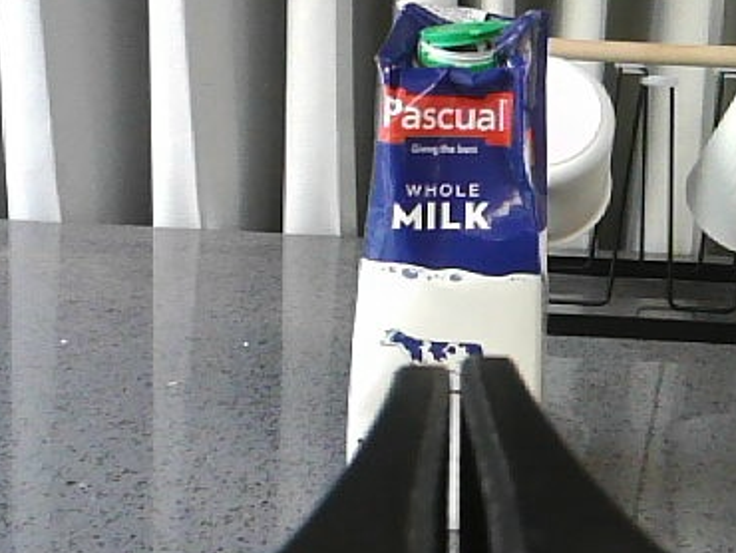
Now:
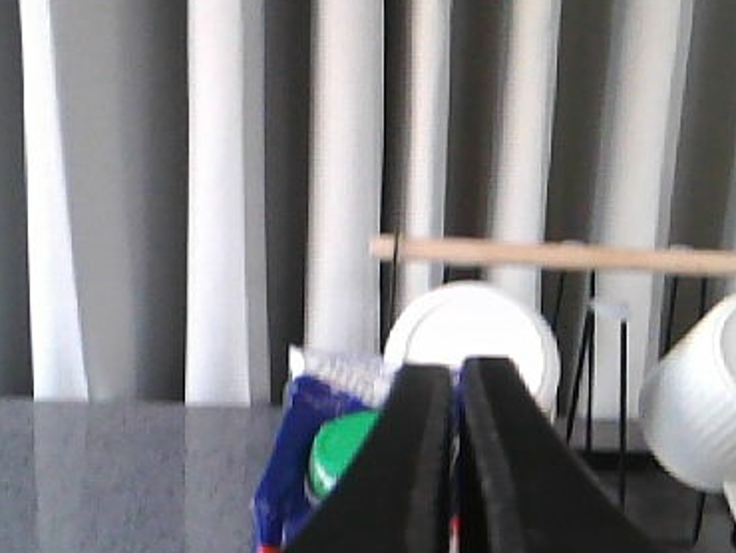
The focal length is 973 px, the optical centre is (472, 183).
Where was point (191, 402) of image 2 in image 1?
[288, 231]
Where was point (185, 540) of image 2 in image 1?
[290, 298]
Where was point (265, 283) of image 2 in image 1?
[353, 119]
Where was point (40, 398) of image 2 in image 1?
[158, 228]
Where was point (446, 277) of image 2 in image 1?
hidden
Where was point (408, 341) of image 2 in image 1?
hidden
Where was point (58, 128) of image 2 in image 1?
out of view
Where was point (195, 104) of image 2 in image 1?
out of view
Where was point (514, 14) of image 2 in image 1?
out of view
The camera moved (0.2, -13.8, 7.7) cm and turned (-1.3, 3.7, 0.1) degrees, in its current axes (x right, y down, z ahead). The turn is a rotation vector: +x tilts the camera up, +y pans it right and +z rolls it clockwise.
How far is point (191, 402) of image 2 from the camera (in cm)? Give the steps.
In image 1: (288, 231)
Lens distortion: small
Without the rotation = (288, 231) rotated by (1.3, -3.7, -0.1) degrees = (222, 210)
Parallax in y = 210 - 402 = -192 px
Pixels from centre = 210 - 183 = 27 px
Depth = (focal length * move down - pixels from centre * move ahead) / parallax = (973 * (-13.8) - 27 * 7.7) / (-192) = (-13427.4 - 207.9) / (-192) = -13635.3 / (-192) = 71.0 cm
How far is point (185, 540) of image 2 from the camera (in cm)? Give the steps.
In image 1: (290, 298)
Lens distortion: small
Without the rotation = (290, 298) rotated by (1.3, -3.7, -0.1) degrees = (225, 278)
Parallax in y = 278 - 540 = -262 px
Pixels from centre = 278 - 183 = 95 px
Depth = (focal length * move down - pixels from centre * move ahead) / parallax = (973 * (-13.8) - 95 * 7.7) / (-262) = (-13427.4 - 731.5) / (-262) = -14158.9 / (-262) = 54.0 cm
